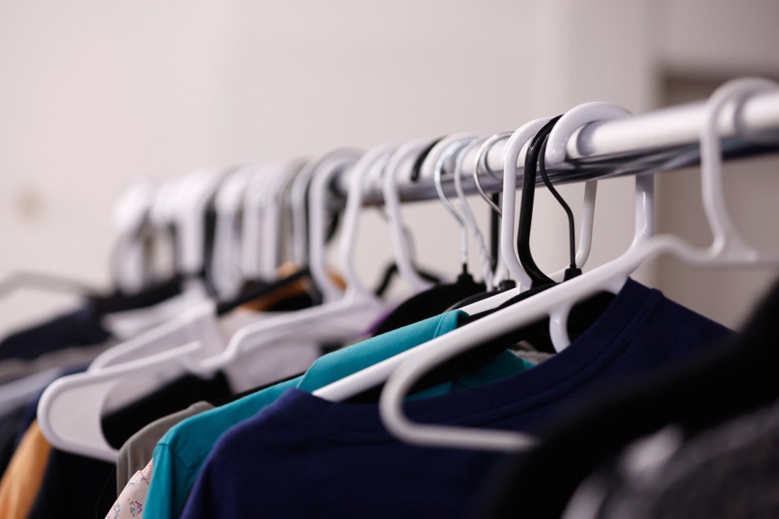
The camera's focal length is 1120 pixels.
[request] Is the black plastic hanger at [433, 293] or the navy blue t-shirt at [416, 476] the nearer one?
[reply] The navy blue t-shirt.
[request] Along the viewing direction, how far away is the white plastic hanger at [124, 369]?
[reply] Approx. 104.8 cm.
